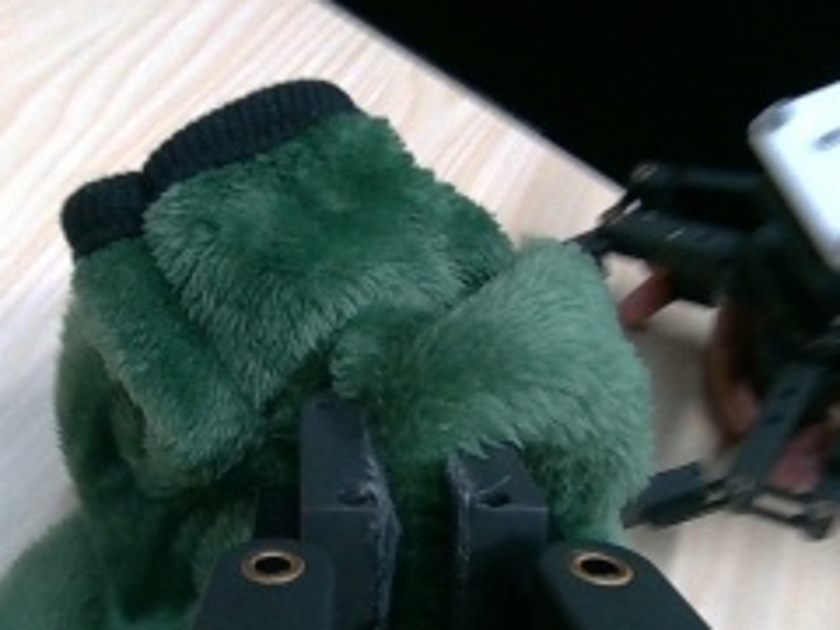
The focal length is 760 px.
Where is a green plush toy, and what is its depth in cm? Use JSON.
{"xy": [292, 271], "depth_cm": 11.5}
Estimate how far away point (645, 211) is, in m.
0.288
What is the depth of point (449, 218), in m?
0.129
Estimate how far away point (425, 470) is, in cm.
9.1
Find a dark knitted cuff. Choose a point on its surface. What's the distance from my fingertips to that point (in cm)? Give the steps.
Where the fingertips would meet: pixel (387, 449), depth ≈ 11.4 cm
Dark knitted cuff: pixel (264, 120), depth ≈ 13.1 cm
Forward = object depth - fingertip depth = 13.1 - 11.4 = 1.7 cm
Right of the fingertips ≈ -2.0 cm
Down from the fingertips ≈ -5.6 cm
Total distance = √(forward² + right² + down²) = √(1.7² + (-2.0)² + (-5.6)²) = 6.2 cm
